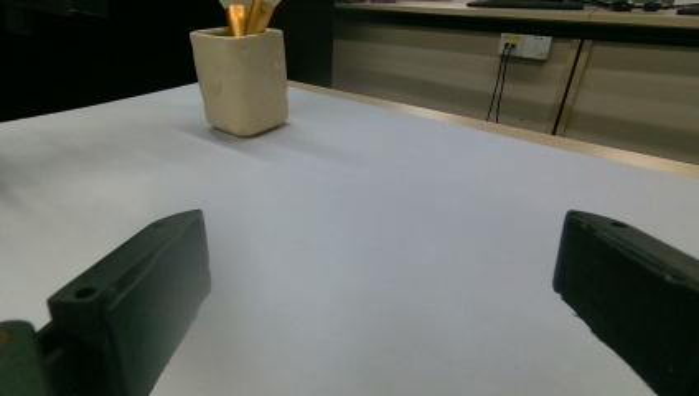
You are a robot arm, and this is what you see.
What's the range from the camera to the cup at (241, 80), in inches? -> approximately 14.8 in
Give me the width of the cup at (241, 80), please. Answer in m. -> approximately 0.098 m
